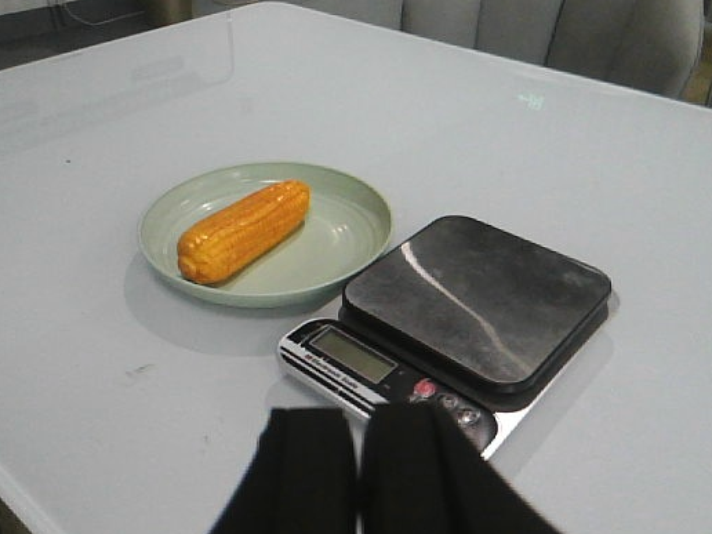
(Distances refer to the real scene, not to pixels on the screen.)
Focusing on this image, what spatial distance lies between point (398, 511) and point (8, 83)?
35.04 inches

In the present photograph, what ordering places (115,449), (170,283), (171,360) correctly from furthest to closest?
(170,283), (171,360), (115,449)

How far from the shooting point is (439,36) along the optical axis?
122.3 centimetres

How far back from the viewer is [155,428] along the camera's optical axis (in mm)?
395

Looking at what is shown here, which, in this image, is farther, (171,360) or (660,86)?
(660,86)

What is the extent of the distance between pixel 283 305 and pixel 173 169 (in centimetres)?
25.6

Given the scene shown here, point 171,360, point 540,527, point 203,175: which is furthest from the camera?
point 203,175

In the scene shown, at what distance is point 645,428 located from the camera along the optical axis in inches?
15.91

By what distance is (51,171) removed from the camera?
25.49 inches

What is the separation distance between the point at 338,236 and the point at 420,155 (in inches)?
7.38

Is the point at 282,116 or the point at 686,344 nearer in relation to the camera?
the point at 686,344

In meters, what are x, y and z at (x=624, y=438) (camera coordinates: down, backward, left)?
(0.099, -0.398, -0.155)

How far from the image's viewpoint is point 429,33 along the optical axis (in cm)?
122.0

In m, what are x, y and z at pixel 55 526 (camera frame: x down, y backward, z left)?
(0.131, -0.343, 0.152)

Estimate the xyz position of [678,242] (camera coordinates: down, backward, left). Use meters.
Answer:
(-0.021, -0.573, -0.267)

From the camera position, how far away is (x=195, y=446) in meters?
0.385

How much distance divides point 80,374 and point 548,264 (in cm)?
31.8

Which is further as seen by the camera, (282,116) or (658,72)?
(658,72)

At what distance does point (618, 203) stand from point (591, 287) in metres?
0.204

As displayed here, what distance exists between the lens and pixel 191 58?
922 millimetres

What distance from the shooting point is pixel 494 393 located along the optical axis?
381 mm

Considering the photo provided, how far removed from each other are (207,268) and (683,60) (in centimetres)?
82.7

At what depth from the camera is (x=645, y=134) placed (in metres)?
0.745
